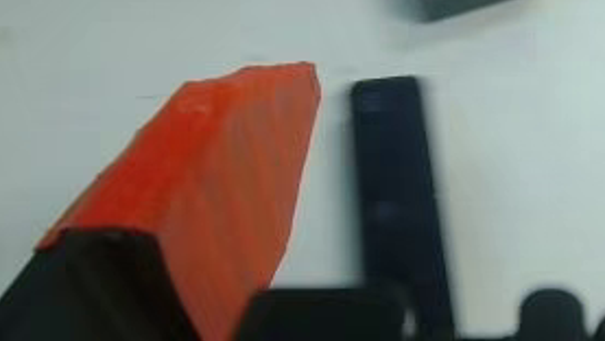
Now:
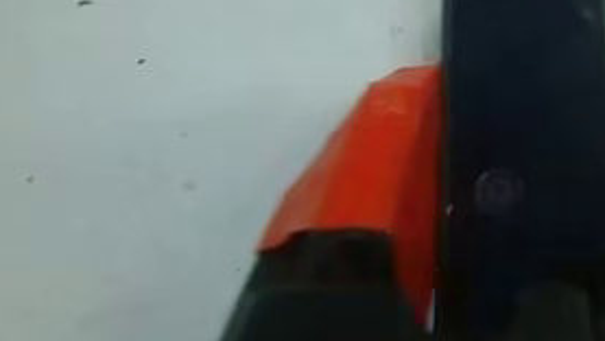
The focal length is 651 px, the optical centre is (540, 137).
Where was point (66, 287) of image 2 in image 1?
hidden
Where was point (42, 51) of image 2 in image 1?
[116, 128]
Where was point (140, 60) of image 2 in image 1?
hidden
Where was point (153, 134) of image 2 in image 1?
hidden
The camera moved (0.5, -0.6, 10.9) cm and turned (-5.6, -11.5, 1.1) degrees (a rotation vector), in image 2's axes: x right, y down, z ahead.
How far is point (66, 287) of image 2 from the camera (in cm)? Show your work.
Match in image 1: hidden, so can't triangulate
Depth ≈ 11.9 cm
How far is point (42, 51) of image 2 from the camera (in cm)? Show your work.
Match in image 1: (116, 128)
Lens distortion: small
Corrected for the turn = (116, 128) rotated by (5.6, 11.5, -1.1) degrees = (280, 74)
Disparity in x = 280 - 42 = 238 px
Pixels from centre = 280 - 540 = -260 px
Depth = (focal length * move right - pixels from centre * move ahead) / disparity = (651 * 0.5 - (-260) * 10.9) / 238 = (325.5 - (-2834)) / 238 = 3159.5 / 238 = 13.3 cm
